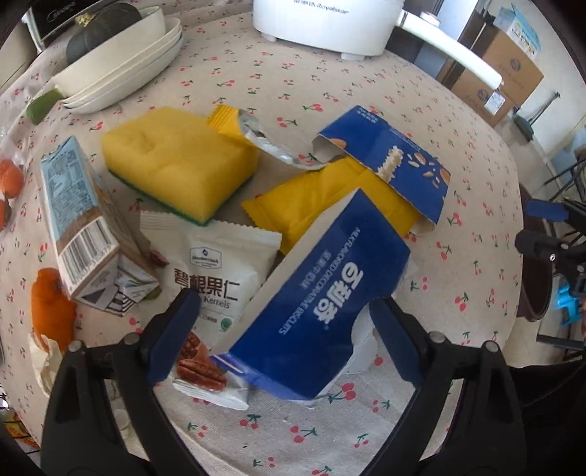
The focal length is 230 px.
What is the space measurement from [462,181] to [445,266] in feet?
0.336

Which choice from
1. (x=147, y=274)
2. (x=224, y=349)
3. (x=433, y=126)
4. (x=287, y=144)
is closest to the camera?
(x=224, y=349)

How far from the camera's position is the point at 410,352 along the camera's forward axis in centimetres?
6.3

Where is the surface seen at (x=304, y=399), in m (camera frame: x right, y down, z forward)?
(0.008, 0.065, 0.069)

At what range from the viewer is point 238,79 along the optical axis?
18.3cm

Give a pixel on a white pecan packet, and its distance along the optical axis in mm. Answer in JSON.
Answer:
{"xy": [216, 282], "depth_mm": 112}

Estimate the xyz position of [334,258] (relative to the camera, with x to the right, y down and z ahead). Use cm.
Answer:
(2.0, 1.1, 8.4)

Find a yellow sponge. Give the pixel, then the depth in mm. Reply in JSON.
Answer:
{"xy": [180, 165], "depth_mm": 94}

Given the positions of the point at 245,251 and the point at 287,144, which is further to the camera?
the point at 287,144

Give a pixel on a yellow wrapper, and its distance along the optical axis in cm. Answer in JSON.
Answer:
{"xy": [319, 201], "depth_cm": 12.0}

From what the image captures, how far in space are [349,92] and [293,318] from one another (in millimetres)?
220

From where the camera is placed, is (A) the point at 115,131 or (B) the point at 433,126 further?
(B) the point at 433,126

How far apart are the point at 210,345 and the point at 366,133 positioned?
0.523 ft

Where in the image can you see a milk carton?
[84, 227]

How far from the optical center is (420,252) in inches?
5.04

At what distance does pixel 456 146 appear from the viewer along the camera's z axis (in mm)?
187

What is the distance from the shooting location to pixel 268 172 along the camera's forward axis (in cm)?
14.5

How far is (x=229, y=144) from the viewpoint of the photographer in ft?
0.368

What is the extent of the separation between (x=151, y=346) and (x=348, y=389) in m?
0.108

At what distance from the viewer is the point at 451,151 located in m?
0.181

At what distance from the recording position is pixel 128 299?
3.63 inches
